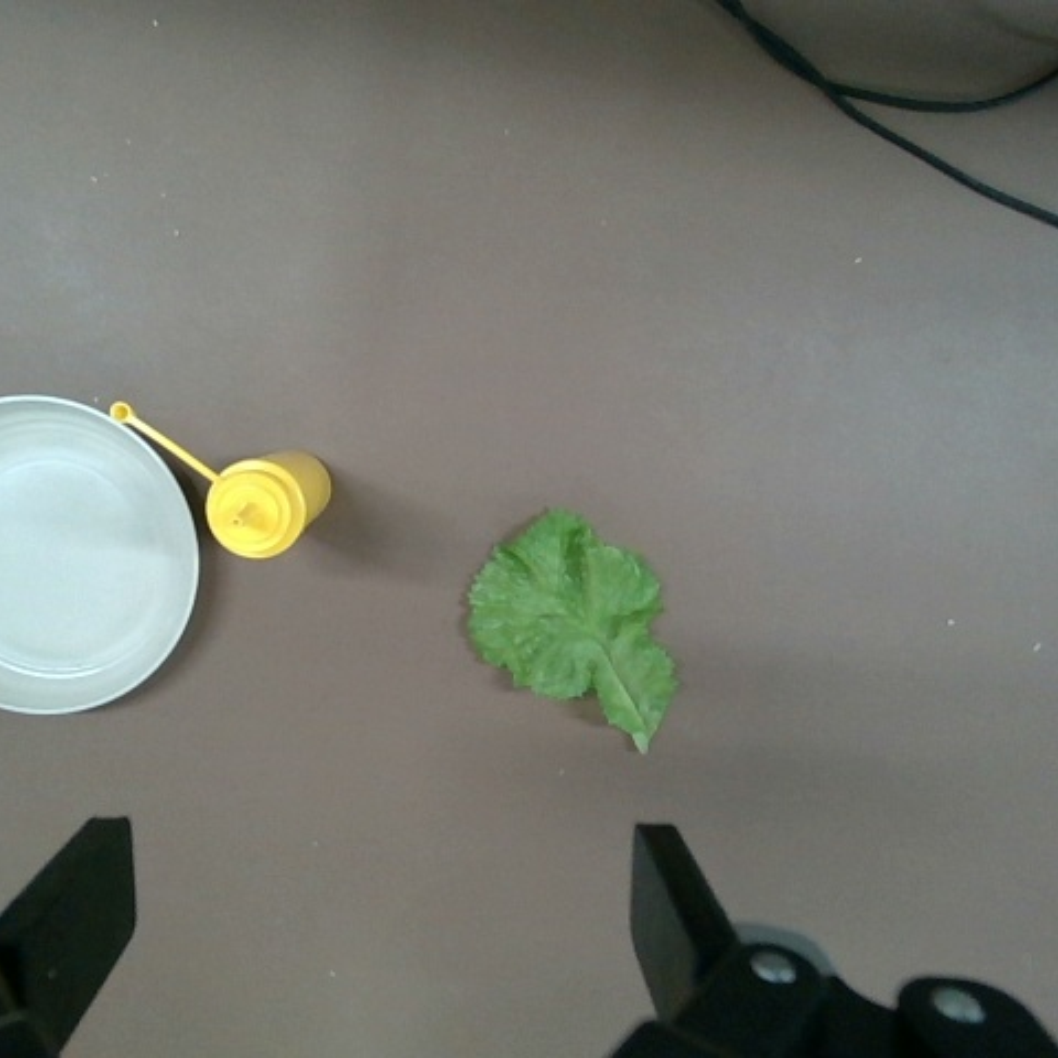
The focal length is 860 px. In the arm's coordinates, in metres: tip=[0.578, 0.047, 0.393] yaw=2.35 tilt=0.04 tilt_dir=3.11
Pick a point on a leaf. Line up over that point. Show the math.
Leaf: at (565, 605)
Where the gripper would land: (405, 571)
Offset right in the picture ~ 0.103 m
Offset up in the picture ~ -0.023 m
Picture right, in the arm's axes = (cos(yaw), sin(yaw)) = (cos(2.35), sin(2.35)) = (-0.703, 0.711)
Picture up, in the arm's axes = (-sin(yaw), cos(yaw)) = (-0.711, -0.703)
Move = offset right * picture right + offset up * picture up = 0.103 * (-0.703, 0.711) + (-0.023) * (-0.711, -0.703) = (-0.056, 0.089) m
New position = tip + move = (0.578, 0.047) + (-0.056, 0.089) = (0.522, 0.136) m
Length of the move = sqrt((-0.056)**2 + 0.089**2) = 0.105 m
Lined up to begin with (within 0.02 m)? 0.105 >= 0.02, so no
